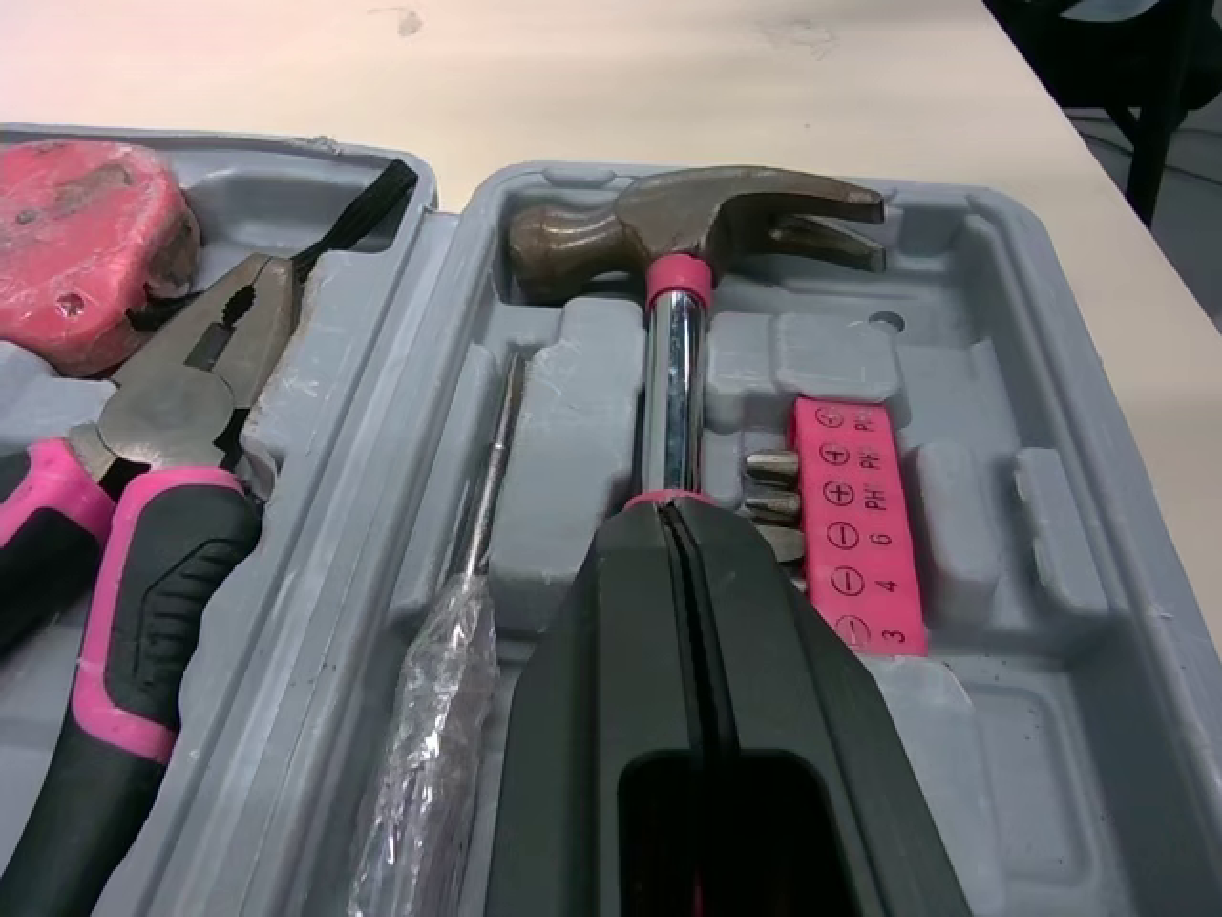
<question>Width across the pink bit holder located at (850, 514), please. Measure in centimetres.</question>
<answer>1.6 centimetres</answer>
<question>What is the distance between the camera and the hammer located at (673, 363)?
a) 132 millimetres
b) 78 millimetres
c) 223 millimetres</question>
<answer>a</answer>
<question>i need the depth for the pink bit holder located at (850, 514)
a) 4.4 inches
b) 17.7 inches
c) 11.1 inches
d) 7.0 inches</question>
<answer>a</answer>
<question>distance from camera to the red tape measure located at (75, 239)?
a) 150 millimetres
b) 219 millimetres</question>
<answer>a</answer>
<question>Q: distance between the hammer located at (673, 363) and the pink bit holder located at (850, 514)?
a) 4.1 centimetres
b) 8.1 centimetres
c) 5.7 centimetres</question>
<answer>a</answer>
